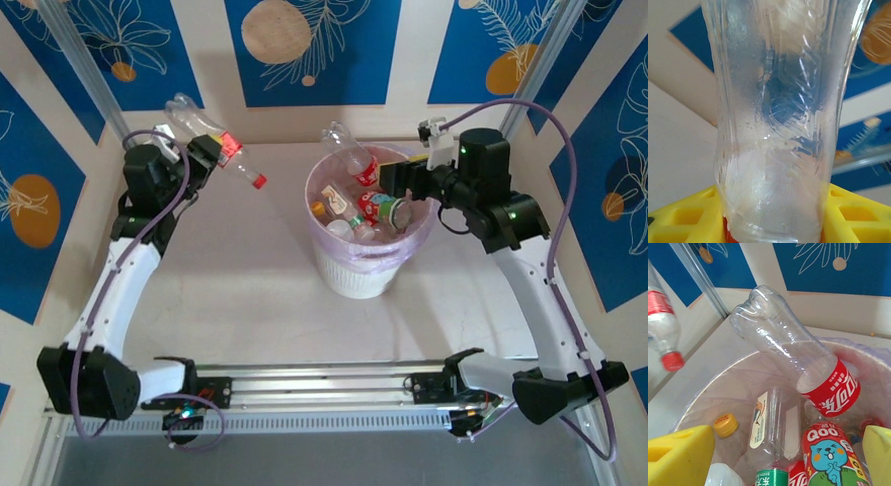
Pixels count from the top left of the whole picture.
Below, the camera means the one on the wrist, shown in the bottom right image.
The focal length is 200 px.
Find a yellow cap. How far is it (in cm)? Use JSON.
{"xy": [726, 425], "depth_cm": 25.7}
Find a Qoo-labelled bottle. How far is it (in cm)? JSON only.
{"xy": [830, 456], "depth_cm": 20.3}
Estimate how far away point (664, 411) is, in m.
0.662
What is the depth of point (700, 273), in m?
0.796
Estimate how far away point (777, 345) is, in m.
0.208
